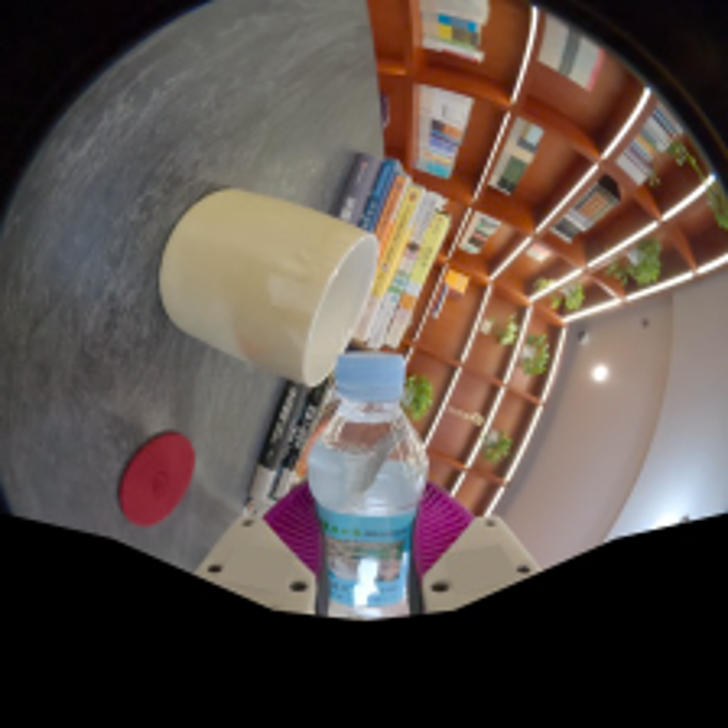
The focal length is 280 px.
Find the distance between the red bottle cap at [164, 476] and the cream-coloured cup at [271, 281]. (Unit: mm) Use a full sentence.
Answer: Going straight from the red bottle cap at [164, 476] to the cream-coloured cup at [271, 281] covers 167 mm.
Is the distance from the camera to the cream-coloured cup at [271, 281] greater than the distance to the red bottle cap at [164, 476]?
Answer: No.
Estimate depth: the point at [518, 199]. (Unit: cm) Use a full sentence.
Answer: In this image, the depth of the point at [518, 199] is roughly 135.5 cm.
